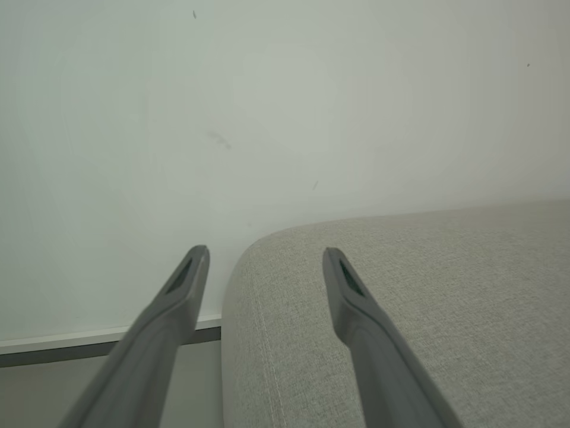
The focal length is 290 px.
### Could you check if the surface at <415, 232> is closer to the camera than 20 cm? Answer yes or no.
no

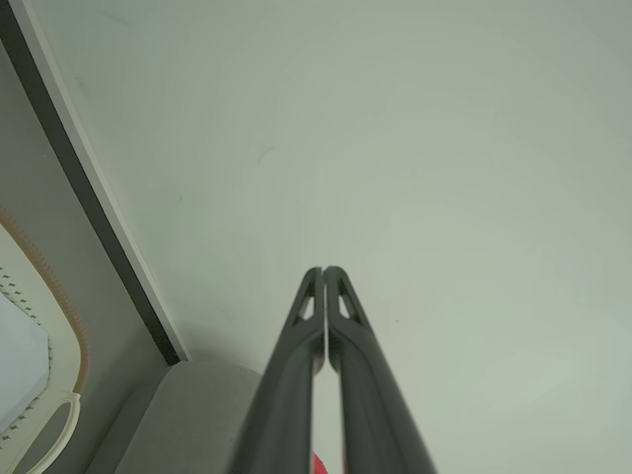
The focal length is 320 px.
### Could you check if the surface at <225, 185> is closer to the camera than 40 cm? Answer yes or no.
no

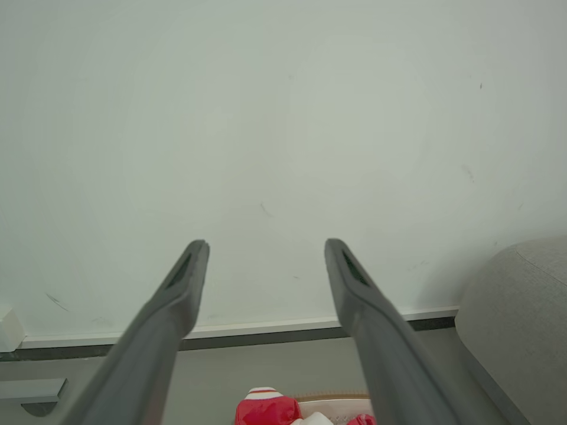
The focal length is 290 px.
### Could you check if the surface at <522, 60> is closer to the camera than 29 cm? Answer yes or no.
no

